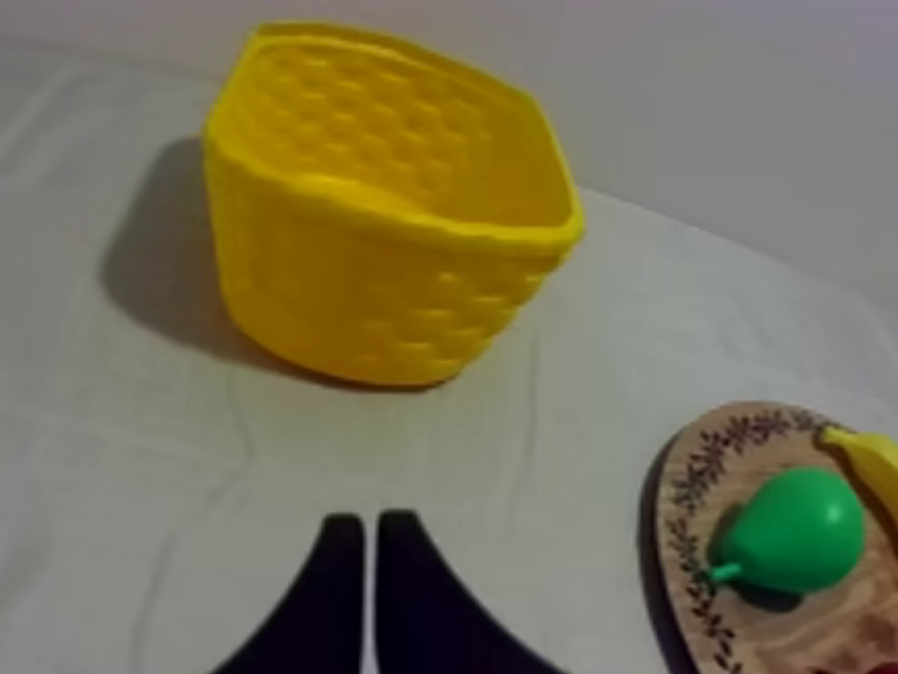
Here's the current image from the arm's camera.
Of two statements, 'the wooden board at x=691, y=602 is left of the centre' and 'the wooden board at x=691, y=602 is right of the centre', which is false, the first or the second?
Answer:
The first.
Say the wooden board at x=691, y=602 is blown leftward. Does it drift toward the middle or the edge of the image?
Answer:
The middle.
